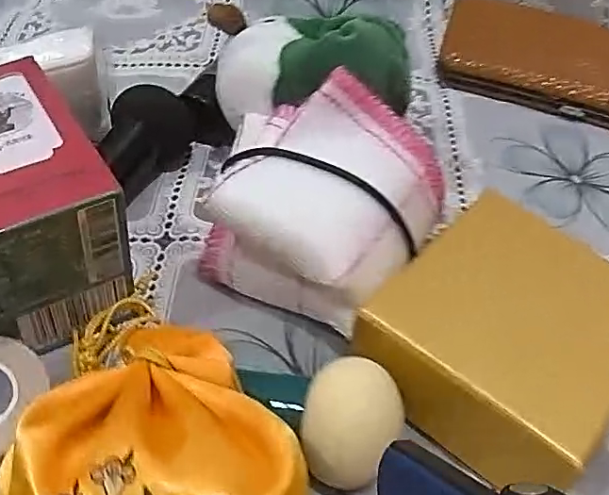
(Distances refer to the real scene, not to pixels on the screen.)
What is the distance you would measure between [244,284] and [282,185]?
41mm

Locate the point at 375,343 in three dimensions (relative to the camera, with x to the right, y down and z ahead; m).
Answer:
(0.022, 0.029, 0.215)

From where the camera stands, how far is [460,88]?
0.36 metres

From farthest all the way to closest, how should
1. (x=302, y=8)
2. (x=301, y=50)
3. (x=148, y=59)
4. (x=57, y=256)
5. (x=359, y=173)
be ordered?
1. (x=302, y=8)
2. (x=148, y=59)
3. (x=301, y=50)
4. (x=359, y=173)
5. (x=57, y=256)

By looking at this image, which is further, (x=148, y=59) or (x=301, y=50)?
(x=148, y=59)

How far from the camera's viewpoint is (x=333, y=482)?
0.20 metres

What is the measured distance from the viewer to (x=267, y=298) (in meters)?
0.25

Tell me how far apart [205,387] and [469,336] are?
82mm

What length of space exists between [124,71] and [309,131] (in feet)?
0.52

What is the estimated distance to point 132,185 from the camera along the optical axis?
286mm

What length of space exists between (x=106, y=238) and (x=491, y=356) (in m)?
0.12

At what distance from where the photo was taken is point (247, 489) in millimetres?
154

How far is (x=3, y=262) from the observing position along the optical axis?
0.650 ft

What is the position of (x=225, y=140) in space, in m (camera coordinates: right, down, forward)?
(-0.035, -0.048, 0.317)

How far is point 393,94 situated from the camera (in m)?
0.26

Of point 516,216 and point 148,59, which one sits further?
point 148,59

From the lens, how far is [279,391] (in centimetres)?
20.4

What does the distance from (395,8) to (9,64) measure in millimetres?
246

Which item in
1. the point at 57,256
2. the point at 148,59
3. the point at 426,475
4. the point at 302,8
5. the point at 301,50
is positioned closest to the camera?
the point at 426,475

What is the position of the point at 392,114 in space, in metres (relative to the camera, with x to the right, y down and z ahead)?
(0.033, -0.047, 0.251)

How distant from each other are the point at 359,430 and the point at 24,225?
0.371 ft

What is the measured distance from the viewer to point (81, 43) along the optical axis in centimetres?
27.4

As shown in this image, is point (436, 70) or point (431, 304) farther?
point (436, 70)
